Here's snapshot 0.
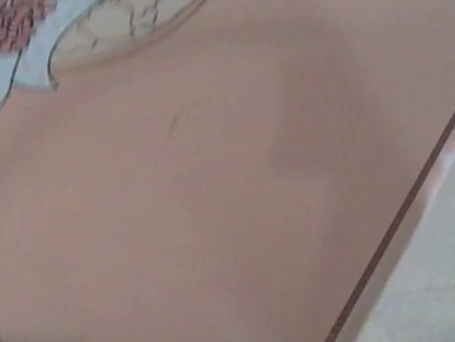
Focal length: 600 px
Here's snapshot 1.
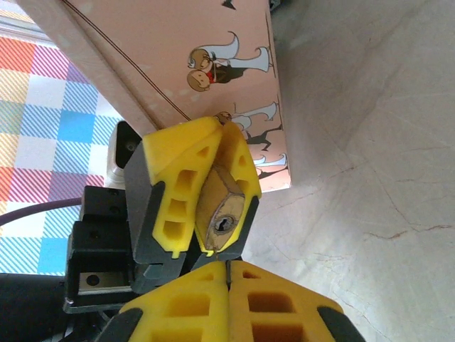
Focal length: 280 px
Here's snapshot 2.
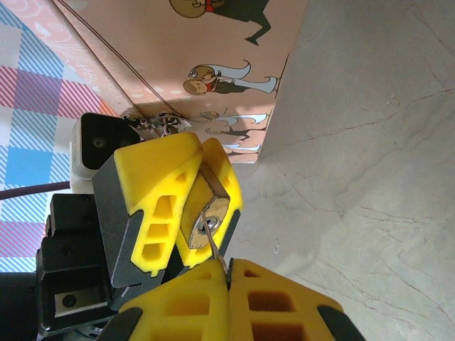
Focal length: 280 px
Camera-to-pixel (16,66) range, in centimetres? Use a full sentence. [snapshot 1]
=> The distance between the lens and pixel (16,66) is 75.1 centimeters.
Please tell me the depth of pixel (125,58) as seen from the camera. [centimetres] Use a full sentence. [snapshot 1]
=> Pixel (125,58) is at a depth of 11.4 centimeters.
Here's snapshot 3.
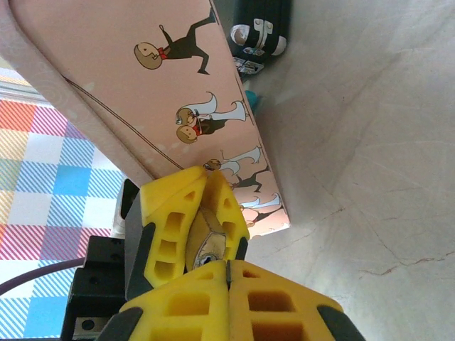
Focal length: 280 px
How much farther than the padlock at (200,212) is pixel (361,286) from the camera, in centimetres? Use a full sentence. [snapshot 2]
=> Pixel (361,286) sits deeper in the scene than the padlock at (200,212), by 4.0 centimeters.
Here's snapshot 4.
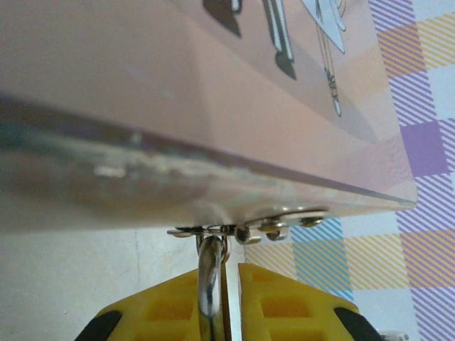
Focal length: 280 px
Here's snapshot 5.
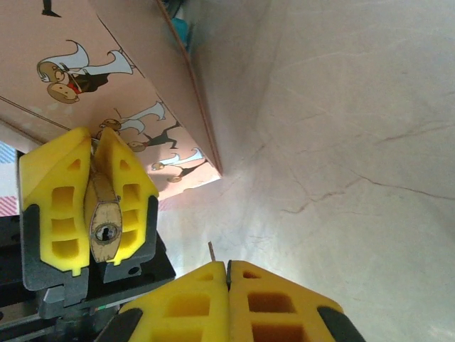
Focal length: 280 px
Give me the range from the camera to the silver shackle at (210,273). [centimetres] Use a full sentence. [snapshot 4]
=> The depth at the silver shackle at (210,273) is 6.9 centimeters.
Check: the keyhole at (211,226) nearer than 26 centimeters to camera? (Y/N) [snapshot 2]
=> Y
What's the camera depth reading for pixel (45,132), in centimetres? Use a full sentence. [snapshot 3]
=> Looking through the camera, pixel (45,132) is about 80.9 centimeters away.
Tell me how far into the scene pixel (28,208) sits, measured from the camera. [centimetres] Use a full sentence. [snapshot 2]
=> The range from the camera to pixel (28,208) is 65.3 centimeters.
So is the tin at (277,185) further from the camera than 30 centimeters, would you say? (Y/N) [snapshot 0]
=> N
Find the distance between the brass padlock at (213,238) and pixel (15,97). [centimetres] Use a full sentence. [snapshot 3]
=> Taking depth into account, the brass padlock at (213,238) and pixel (15,97) are 93.2 centimeters apart.
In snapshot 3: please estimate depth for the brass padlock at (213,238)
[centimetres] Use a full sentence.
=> From where the picture was taken, the brass padlock at (213,238) is about 13.5 centimeters away.
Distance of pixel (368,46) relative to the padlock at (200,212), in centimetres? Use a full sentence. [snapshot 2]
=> A straight line from the padlock at (200,212) to pixel (368,46) would be 14.4 centimeters long.
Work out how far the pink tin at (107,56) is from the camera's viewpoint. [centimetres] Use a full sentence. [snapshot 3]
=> The pink tin at (107,56) has a depth from the camera of 12.0 centimeters.
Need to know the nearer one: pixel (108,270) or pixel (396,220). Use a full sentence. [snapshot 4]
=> The nearer to the camera, of pixel (108,270) and pixel (396,220), is pixel (108,270).
